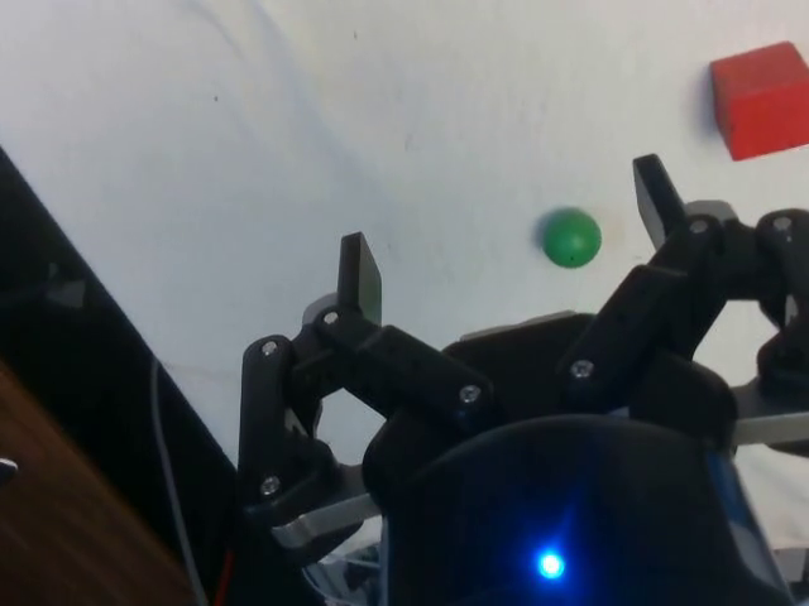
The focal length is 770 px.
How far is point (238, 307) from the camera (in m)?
0.687
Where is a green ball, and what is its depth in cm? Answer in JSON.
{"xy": [571, 237], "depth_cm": 56.5}
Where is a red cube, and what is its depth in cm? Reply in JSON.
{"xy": [762, 97], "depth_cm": 46.7}
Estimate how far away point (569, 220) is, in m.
0.568
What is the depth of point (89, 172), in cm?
59.7
